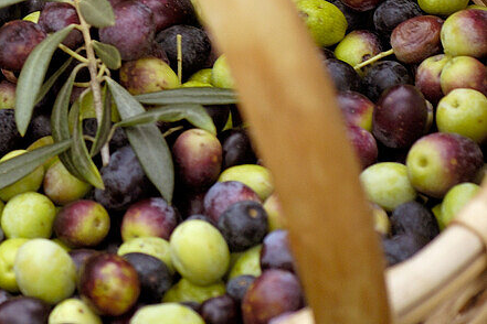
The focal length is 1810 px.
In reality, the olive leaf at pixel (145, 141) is 0.012 m wide.
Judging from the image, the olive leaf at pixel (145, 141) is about 0.051 m long.
